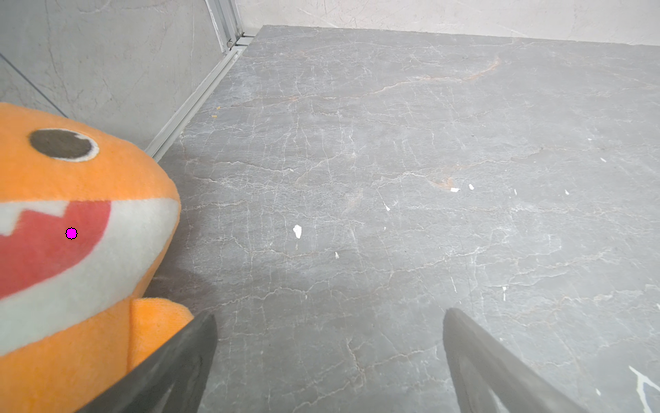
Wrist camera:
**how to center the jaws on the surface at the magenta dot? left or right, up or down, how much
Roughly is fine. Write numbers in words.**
Eleven centimetres left; three centimetres up

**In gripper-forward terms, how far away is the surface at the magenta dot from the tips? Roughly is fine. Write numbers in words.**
Two centimetres

